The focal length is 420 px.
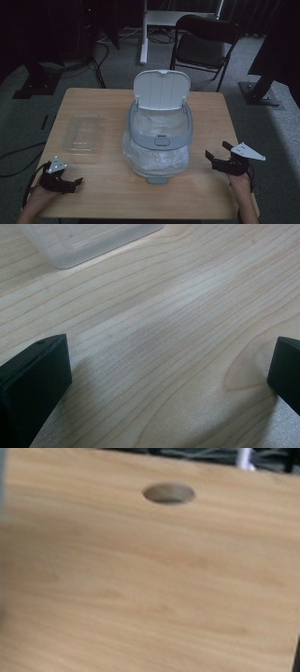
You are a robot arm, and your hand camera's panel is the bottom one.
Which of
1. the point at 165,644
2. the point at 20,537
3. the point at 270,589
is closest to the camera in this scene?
the point at 165,644

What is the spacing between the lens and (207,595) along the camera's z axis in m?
0.291

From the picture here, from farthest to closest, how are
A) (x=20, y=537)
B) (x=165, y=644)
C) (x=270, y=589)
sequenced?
1. (x=20, y=537)
2. (x=270, y=589)
3. (x=165, y=644)

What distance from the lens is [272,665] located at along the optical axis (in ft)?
0.794

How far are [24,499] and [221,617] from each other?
0.237 meters

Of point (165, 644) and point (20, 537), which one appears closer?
point (165, 644)

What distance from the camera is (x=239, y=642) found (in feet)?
0.841

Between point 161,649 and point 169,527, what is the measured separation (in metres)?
0.143

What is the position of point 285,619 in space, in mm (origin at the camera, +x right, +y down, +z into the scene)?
(82, 37, 276)

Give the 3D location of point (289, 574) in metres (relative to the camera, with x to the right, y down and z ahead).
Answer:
(0.096, 0.011, 0.316)

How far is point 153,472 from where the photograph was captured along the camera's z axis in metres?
0.468

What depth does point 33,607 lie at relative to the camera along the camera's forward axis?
0.275 m

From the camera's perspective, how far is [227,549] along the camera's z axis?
1.120ft

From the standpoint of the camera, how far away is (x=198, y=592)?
0.968 ft

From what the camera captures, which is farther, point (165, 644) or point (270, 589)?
point (270, 589)

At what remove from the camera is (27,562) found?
318 millimetres

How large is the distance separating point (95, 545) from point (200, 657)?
140mm

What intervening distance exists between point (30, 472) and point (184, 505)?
184 mm

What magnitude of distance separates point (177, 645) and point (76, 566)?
0.107 m

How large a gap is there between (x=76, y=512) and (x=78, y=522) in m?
0.019

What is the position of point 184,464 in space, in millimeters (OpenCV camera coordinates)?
(35, -103, 486)

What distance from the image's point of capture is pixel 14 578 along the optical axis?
0.300m
